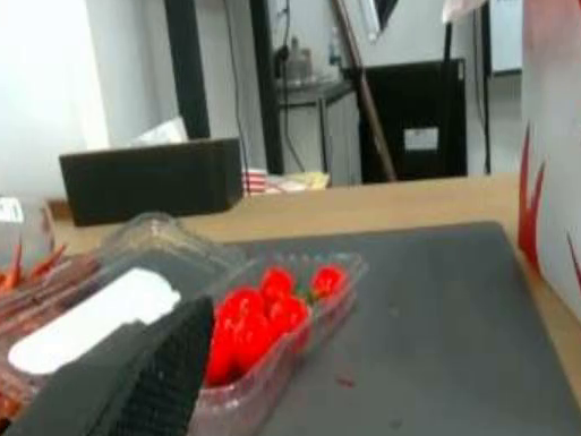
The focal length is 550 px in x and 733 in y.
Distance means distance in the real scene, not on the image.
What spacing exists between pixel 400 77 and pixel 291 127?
98.9 centimetres

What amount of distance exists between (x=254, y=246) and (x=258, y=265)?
167 millimetres

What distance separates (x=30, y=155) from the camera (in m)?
0.969

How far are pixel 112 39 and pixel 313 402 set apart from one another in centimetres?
79.4

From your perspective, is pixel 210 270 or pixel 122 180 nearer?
pixel 210 270

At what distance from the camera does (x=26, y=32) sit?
0.939 metres

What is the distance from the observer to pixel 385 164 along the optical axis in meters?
2.809

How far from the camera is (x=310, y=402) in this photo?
327 mm

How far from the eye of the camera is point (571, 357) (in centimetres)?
32.5

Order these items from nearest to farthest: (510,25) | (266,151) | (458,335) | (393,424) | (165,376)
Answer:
(165,376) → (393,424) → (458,335) → (266,151) → (510,25)

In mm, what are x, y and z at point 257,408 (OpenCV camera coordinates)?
(-18, 82, 315)

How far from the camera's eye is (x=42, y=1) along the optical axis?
92.7cm

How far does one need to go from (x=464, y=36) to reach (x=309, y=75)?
0.921 meters

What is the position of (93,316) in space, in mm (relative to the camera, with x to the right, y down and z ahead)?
(-134, 53, 408)

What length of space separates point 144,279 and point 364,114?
2454 millimetres

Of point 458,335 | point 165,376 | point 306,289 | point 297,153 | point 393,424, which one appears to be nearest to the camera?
point 165,376

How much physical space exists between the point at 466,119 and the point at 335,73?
0.672 m

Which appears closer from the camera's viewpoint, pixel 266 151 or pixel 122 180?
pixel 122 180

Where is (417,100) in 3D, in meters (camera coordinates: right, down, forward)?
(0.649, -0.448, 2.762)

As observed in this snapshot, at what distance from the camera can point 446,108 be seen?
271.4cm

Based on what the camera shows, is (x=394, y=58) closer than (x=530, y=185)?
No

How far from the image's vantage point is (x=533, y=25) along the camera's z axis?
389mm

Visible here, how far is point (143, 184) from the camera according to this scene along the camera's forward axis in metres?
0.845
